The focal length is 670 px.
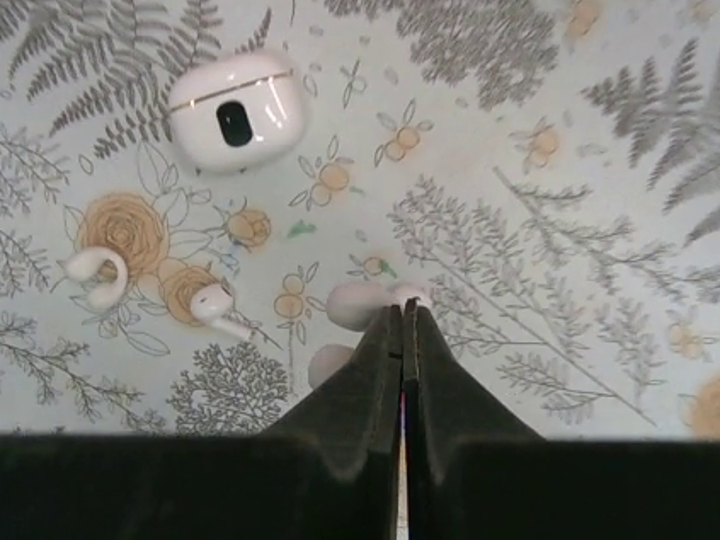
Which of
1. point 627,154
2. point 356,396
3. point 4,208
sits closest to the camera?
point 356,396

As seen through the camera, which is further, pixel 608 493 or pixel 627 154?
pixel 627 154

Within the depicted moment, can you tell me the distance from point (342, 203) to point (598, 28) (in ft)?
0.446

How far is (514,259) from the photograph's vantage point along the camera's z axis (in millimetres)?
295

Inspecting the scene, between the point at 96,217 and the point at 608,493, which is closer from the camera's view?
the point at 608,493

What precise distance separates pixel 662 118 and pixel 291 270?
0.584 feet

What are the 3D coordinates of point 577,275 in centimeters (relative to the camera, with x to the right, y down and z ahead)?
(9.8, 0.2, 29.4)

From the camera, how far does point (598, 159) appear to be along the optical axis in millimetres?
287

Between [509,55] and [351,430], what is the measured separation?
0.242m

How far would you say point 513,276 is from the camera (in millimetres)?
296

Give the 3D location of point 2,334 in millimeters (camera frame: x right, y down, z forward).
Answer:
(-161, 29, 315)

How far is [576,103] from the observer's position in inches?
11.21

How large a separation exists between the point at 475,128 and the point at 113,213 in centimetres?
16.5

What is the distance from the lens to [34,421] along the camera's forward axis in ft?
1.048

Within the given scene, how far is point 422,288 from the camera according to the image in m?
0.299

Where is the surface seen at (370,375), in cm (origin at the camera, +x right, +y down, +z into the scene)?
(0.2, 1.6, 10.1)

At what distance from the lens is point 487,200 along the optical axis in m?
0.293

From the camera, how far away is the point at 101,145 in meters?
0.301

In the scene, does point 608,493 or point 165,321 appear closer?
point 608,493

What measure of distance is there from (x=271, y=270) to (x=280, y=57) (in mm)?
94

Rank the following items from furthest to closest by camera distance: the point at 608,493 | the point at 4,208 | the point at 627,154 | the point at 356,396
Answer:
the point at 4,208
the point at 627,154
the point at 356,396
the point at 608,493

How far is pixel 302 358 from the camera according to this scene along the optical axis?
307mm
